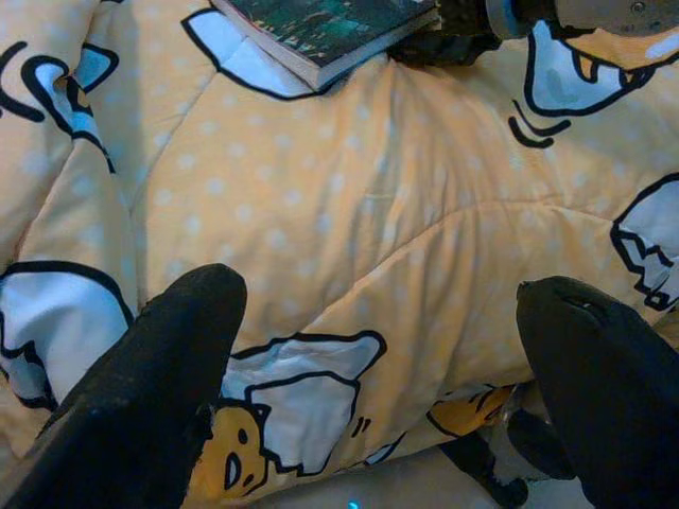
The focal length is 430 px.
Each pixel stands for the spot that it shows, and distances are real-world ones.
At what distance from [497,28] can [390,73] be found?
0.078 metres

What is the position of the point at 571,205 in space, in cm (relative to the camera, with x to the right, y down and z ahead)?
(15.6, -3.5, 29.6)

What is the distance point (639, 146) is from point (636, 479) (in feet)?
1.018

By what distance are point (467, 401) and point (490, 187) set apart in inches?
14.20

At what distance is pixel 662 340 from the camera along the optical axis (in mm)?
69

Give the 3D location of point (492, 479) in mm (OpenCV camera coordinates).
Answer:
(255, 384, 740)

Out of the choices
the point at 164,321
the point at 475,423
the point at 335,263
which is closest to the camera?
the point at 164,321

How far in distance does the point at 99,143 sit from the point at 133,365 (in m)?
0.211

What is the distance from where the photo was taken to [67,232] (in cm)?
20.8

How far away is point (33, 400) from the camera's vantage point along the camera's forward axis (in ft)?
0.745

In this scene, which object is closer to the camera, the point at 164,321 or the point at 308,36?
the point at 164,321

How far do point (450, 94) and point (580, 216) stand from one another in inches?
4.85

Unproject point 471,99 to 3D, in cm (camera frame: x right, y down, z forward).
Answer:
(8.9, -10.9, 30.0)

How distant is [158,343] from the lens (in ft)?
0.218

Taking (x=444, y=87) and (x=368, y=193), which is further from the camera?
(x=444, y=87)

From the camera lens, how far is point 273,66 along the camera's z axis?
12.03 inches

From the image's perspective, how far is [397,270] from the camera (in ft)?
0.894

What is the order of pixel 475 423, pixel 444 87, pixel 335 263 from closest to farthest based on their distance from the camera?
pixel 335 263, pixel 444 87, pixel 475 423

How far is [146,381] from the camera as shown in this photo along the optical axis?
6.1cm

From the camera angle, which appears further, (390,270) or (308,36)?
(308,36)

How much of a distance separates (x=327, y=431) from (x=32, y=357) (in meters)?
0.201

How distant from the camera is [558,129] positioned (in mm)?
302

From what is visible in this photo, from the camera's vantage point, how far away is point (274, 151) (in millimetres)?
271
